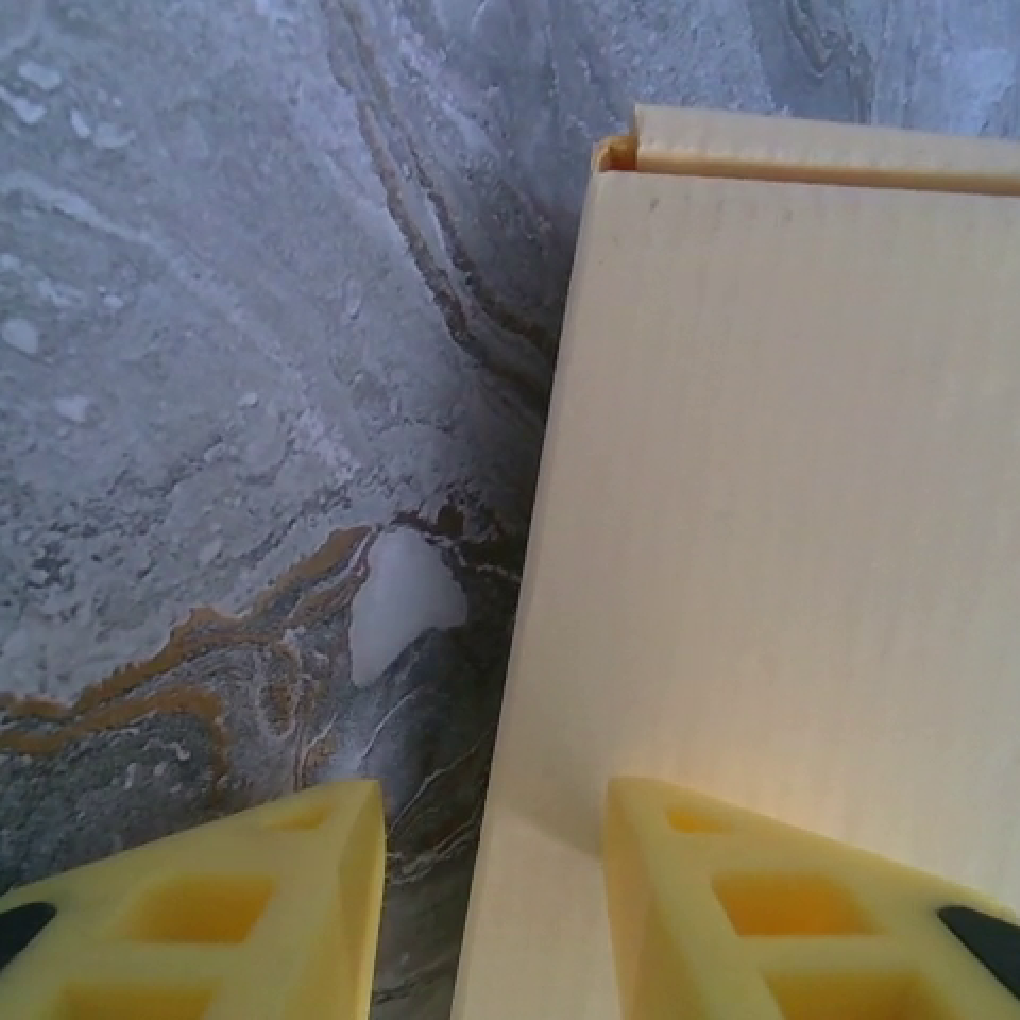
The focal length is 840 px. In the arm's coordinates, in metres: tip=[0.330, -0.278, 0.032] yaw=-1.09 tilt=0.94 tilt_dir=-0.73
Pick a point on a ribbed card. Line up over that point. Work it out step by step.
Ribbed card: pixel (855, 468)
Where the gripper would land: (493, 825)
Error right in the image ≈ 0.023 m
Error up in the image ≈ 0.040 m
Image right, in the arm's axes = (cos(yaw), sin(yaw)) = (cos(-1.09), sin(-1.09)) = (0.462, -0.887)
Image up, in the arm's axes = (-sin(yaw), cos(yaw)) = (0.887, 0.462)
Move = error right * image right + error up * image up = 0.023 * (0.462, -0.887) + 0.040 * (0.887, 0.462) = (0.046, -0.002) m
Target = tip + move = (0.330, -0.278) + (0.046, -0.002) = (0.376, -0.280) m
Distance to move = sqrt(0.046^2 + (-0.002)^2) = 0.046 m
Lined up before moving (within 0.02 m)? 0.046 >= 0.02, so no
